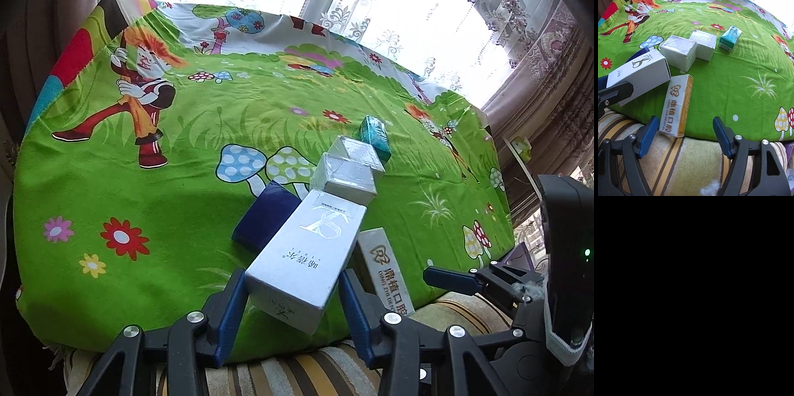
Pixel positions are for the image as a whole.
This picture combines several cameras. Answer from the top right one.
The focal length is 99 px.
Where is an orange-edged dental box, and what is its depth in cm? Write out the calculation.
Position in the image: (678, 105)
Opposite edges: (671, 135), (680, 75)
Apparent span = sqrt((680 - 671)**2 + (135 - 75)**2) = 61 px
True span ~ 7.6 cm
Distance from the camera = focal length * true span / apparent span = 99 * 7.6 / 61 = 12.3 cm
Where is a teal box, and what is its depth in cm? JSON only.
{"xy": [730, 38], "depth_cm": 15.8}
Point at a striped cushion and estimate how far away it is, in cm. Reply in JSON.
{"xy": [684, 161], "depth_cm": 8.2}
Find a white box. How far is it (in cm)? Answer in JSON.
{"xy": [639, 73], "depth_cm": 10.3}
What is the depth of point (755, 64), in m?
0.17
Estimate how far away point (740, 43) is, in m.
0.19
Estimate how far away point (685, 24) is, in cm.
21.1
